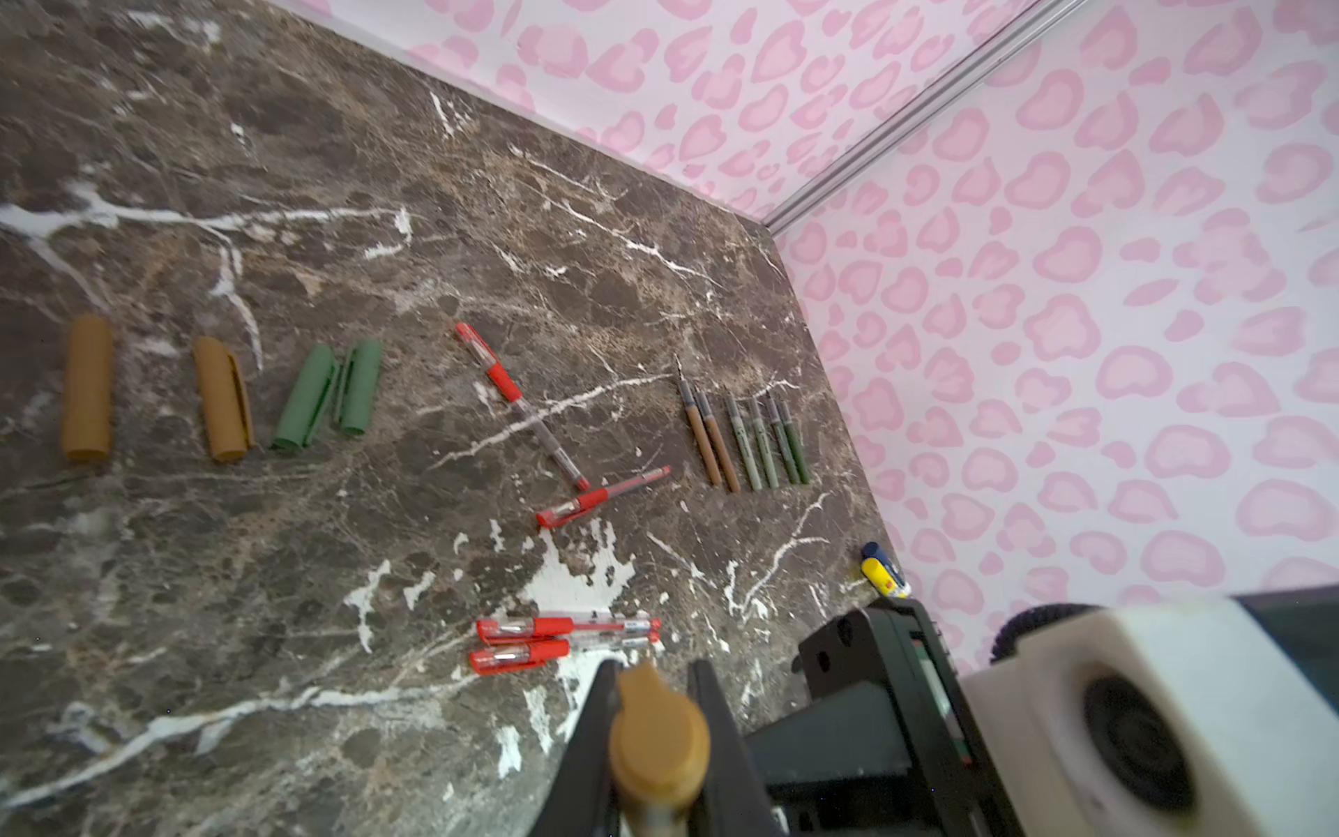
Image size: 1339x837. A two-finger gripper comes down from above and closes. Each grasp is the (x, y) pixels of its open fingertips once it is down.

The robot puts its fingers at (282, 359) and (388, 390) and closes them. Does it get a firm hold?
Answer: Yes

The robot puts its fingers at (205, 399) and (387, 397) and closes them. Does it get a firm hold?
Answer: No

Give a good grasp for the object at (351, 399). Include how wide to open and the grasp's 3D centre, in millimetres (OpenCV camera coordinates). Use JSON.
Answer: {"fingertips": [[274, 372], [389, 413]], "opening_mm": 59, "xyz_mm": [-185, -13, 273]}

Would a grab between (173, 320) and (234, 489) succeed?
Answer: Yes

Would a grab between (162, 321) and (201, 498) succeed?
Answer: No

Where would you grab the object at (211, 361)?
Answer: [[189, 323], [250, 481]]

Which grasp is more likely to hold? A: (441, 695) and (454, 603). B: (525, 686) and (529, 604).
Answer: B

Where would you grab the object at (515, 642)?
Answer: [[526, 692], [528, 598]]

